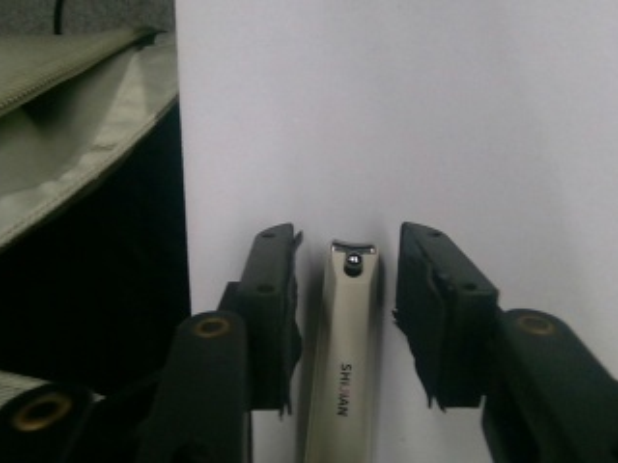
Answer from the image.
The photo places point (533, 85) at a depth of 0.123m.
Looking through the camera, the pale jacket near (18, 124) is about 0.175m away.
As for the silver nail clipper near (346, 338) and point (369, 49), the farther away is point (369, 49).
